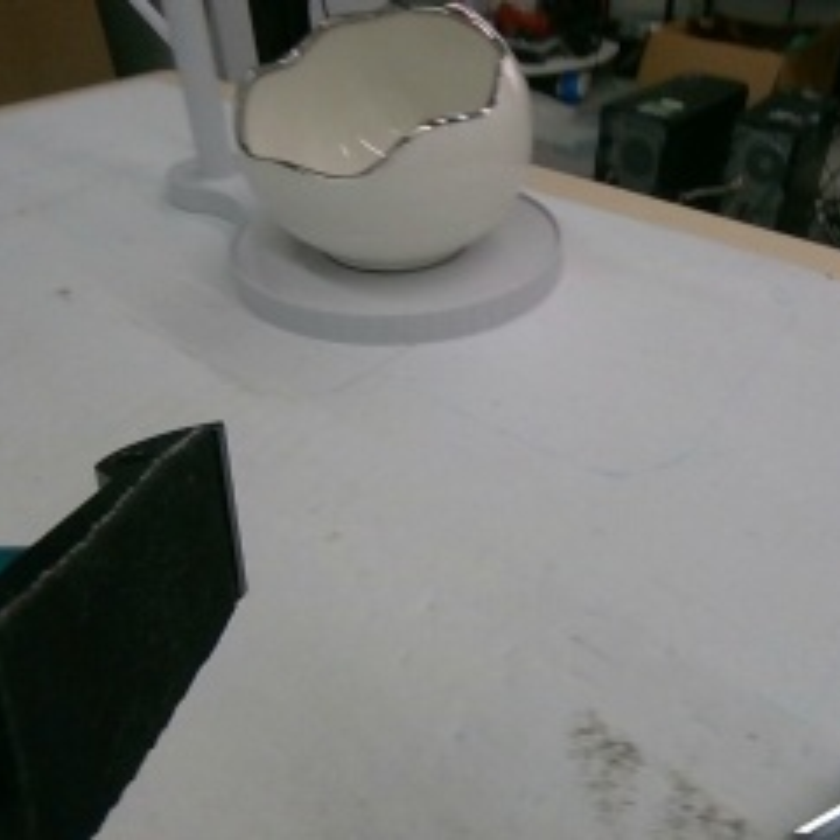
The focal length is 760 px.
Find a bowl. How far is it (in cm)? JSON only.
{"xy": [383, 120], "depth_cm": 39.2}
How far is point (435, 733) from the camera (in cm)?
19.3
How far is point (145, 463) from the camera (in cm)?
7.7
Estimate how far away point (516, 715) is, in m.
0.20
